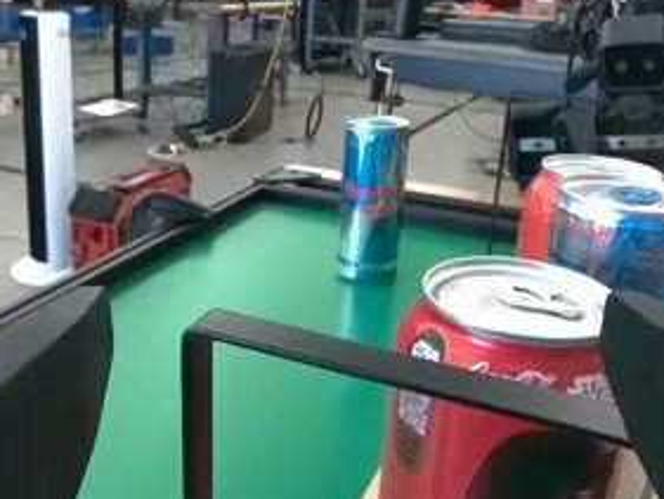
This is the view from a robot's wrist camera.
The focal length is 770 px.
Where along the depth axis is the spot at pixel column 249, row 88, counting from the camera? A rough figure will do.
Estimated at 386 cm.
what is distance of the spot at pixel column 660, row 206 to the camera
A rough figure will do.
The camera is 26 cm from the spot at pixel column 660, row 206.
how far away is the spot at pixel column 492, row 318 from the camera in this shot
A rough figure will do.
About 19 cm.
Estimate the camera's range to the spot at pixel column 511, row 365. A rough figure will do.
Its depth is about 19 cm.
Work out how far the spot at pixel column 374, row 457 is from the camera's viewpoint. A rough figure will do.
Close to 43 cm.
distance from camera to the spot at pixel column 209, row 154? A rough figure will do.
Around 358 cm.
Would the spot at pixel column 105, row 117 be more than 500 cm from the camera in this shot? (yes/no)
No.
